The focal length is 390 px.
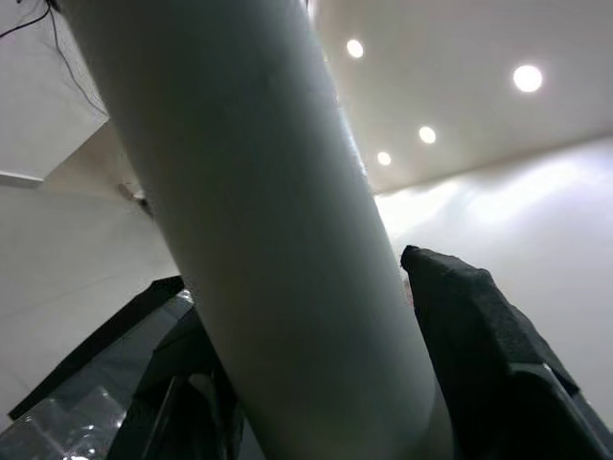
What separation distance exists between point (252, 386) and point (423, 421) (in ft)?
0.092

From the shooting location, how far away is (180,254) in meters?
0.061

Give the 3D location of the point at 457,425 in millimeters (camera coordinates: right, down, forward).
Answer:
(25, 33, 65)

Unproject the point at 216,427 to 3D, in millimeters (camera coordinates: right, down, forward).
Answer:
(-15, 32, 62)

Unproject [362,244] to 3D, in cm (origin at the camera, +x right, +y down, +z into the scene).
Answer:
(0.8, 0.2, 6.0)

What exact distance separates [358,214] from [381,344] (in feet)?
0.067

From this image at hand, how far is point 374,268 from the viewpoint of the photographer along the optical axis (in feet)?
0.200

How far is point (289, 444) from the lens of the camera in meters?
0.062

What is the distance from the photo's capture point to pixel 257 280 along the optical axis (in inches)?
2.24

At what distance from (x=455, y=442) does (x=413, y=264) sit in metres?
0.042

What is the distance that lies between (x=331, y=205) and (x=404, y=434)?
0.037 metres

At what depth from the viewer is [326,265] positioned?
57mm

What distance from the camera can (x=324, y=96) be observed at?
2.38 inches

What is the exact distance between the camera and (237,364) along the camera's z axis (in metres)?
0.061

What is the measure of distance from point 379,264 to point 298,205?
0.017 metres

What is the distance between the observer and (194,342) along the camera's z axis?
0.066m

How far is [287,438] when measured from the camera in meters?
0.062
